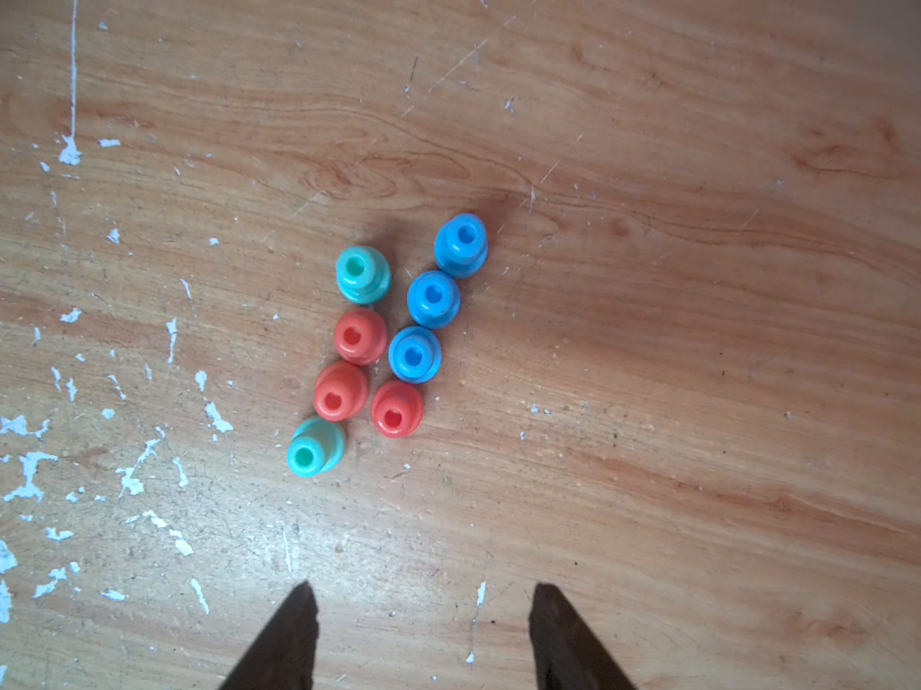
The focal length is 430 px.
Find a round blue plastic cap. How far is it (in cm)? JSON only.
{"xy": [415, 354], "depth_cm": 18.7}
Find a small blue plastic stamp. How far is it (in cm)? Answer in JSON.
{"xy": [461, 243], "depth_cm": 18.2}
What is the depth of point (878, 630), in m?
0.229
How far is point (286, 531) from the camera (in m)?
0.224
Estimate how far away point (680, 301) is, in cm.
21.9
